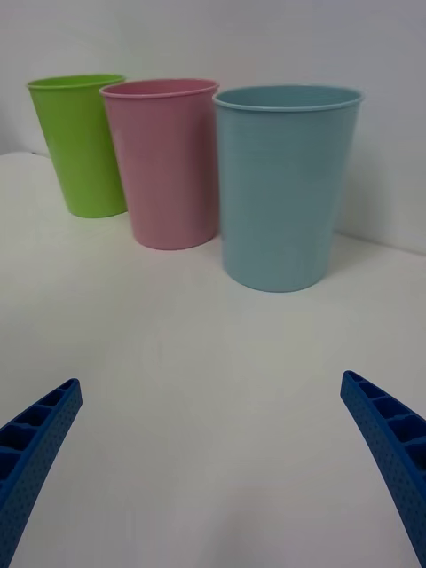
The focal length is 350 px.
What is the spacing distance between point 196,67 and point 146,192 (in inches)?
9.44

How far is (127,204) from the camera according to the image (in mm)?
546

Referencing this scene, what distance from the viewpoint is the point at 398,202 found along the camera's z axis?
1.640ft

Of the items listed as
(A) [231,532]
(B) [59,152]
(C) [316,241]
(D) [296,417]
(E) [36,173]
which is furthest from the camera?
(E) [36,173]

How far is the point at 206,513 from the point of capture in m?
0.252

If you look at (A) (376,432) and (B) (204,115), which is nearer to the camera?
(A) (376,432)

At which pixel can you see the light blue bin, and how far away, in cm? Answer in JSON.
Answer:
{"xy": [285, 185], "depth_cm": 37.0}

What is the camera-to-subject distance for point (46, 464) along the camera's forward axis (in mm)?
109

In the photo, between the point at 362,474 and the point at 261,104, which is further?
the point at 261,104

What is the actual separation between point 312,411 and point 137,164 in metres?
0.378

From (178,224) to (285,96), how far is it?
0.225 meters

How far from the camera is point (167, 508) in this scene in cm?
25.6

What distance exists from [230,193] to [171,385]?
0.735ft

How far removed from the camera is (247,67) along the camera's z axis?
0.517 metres

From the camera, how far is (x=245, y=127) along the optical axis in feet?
1.131

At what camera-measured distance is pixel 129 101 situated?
425 millimetres

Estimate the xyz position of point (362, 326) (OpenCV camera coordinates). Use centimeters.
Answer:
(17.7, 4.6, 40.1)

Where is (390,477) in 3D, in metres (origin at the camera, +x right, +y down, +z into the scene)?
(0.052, 0.055, 0.100)
